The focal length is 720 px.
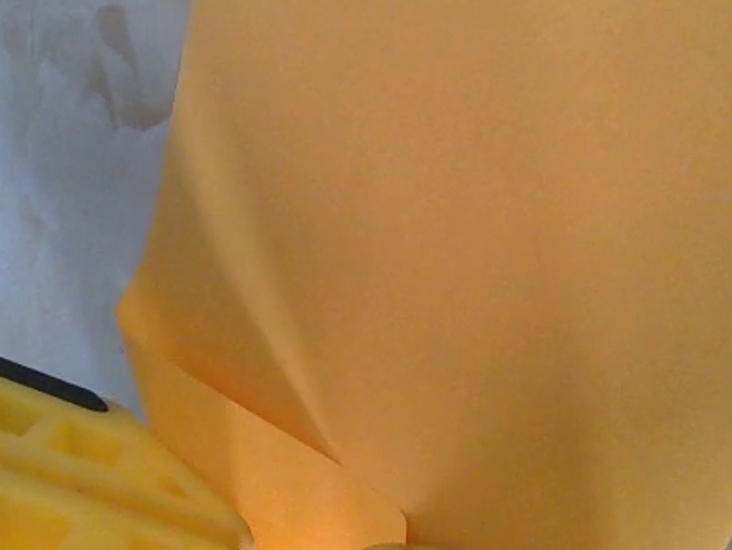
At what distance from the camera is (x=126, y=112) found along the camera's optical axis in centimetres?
12.9

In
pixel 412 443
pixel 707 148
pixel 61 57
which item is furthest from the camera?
pixel 61 57

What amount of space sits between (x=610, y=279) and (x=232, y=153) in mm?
62

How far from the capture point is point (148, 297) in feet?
0.421

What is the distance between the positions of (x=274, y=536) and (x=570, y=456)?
0.054 metres

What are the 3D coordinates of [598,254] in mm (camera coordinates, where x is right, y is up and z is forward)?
(25, 2, 75)

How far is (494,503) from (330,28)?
65 mm

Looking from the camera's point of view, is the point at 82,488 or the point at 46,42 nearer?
the point at 82,488

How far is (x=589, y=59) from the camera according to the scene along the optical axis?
7.4 centimetres

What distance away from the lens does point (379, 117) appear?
9.3cm

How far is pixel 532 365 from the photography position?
8.0 cm

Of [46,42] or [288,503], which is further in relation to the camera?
[46,42]

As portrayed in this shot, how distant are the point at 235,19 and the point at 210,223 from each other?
0.031m

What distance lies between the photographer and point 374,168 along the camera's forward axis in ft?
0.307

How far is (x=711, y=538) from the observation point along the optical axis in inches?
2.71

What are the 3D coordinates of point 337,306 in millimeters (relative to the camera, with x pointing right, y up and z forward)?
(-4, -4, 99)

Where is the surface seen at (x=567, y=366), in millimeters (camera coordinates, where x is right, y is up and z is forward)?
(22, -10, 78)

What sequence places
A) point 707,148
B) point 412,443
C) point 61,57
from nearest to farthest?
point 707,148, point 412,443, point 61,57

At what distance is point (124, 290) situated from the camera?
0.436 feet

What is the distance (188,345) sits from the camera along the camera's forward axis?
0.122 meters

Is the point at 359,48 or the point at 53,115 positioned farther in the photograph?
the point at 53,115

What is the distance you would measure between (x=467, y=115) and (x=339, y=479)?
53mm
